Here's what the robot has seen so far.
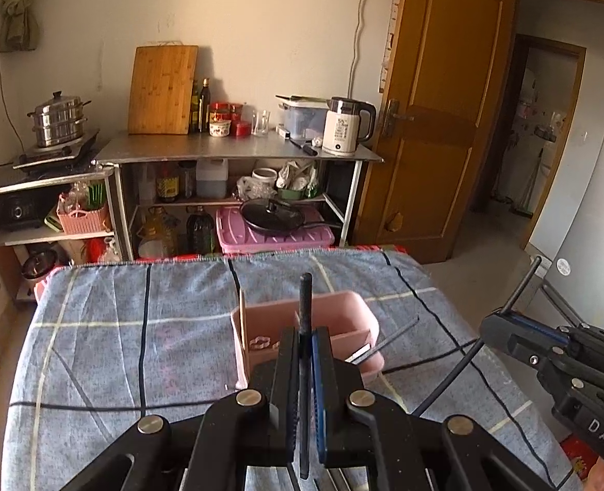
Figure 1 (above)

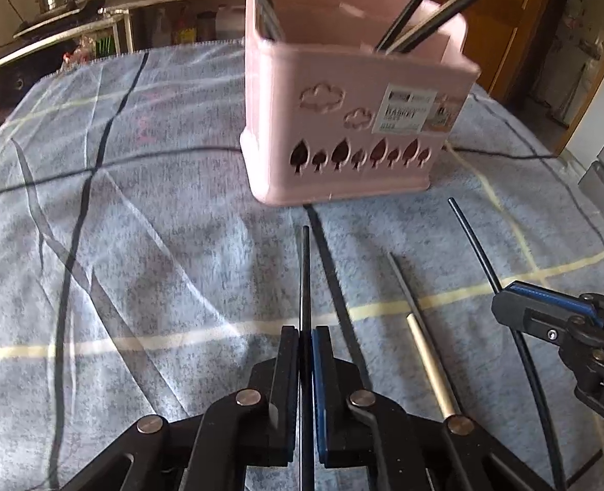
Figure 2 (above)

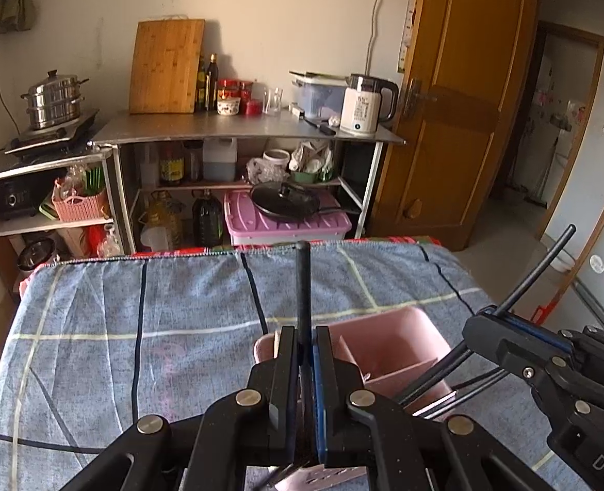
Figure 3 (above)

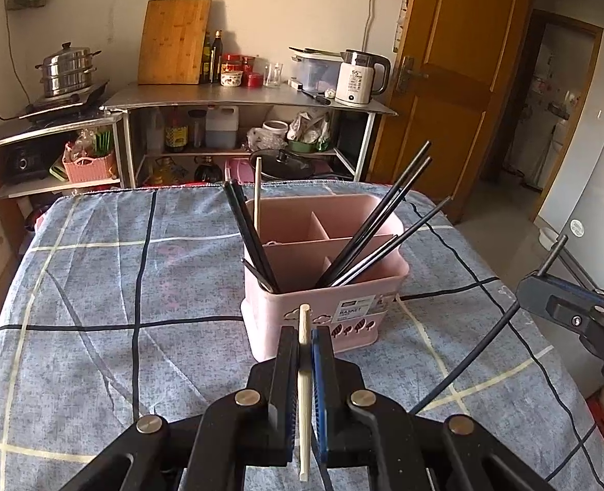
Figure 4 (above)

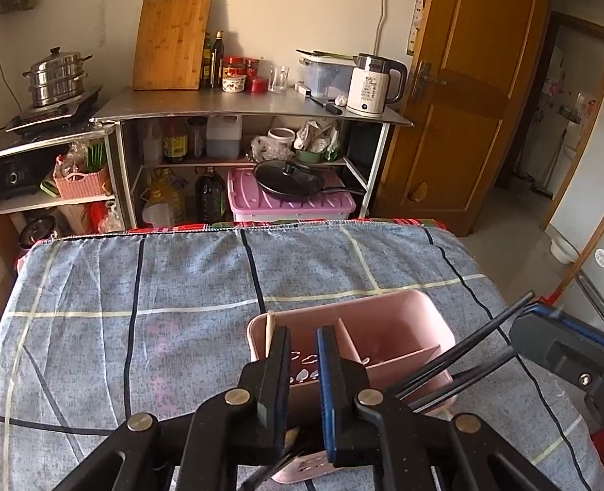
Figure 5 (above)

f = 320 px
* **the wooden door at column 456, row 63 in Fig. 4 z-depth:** 1.25 m
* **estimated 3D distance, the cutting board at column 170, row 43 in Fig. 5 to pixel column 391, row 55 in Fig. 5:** 1.08 m
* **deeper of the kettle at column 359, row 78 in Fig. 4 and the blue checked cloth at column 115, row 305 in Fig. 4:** the kettle
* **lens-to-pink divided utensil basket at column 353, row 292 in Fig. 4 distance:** 0.28 m
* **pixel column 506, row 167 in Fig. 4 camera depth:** 2.91 m
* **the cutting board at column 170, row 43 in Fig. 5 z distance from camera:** 1.07 m
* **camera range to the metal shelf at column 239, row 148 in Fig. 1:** 1.26 m
